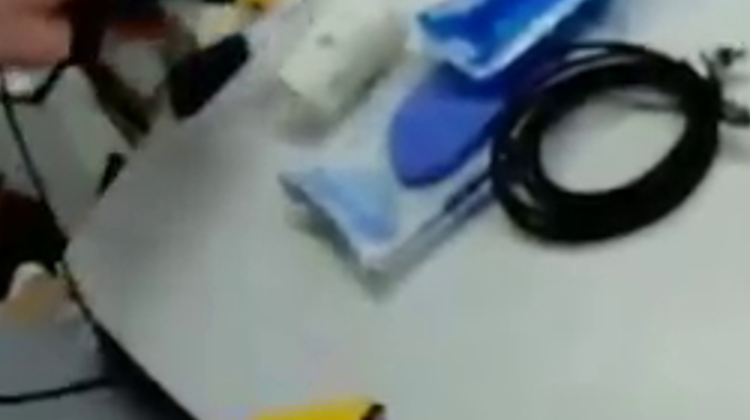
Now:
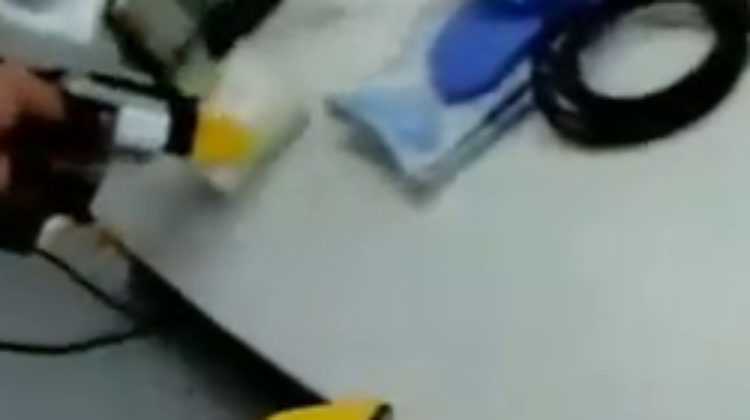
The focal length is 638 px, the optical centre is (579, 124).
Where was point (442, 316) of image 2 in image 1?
[401, 418]
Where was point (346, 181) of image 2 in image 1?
[303, 266]
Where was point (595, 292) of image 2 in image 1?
[556, 401]
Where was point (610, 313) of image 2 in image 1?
out of view
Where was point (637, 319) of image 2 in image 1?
out of view
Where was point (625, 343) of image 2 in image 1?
out of view
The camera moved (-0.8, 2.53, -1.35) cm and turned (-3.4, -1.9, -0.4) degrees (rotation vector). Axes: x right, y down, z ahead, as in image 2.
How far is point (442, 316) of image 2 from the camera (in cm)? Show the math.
Same point in image 1: (401, 418)
Lens distortion: too large to triangulate
Estimated depth ≈ 26.0 cm
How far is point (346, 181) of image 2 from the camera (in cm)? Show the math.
Same point in image 1: (303, 266)
Lens distortion: too large to triangulate
Estimated depth ≈ 34.3 cm
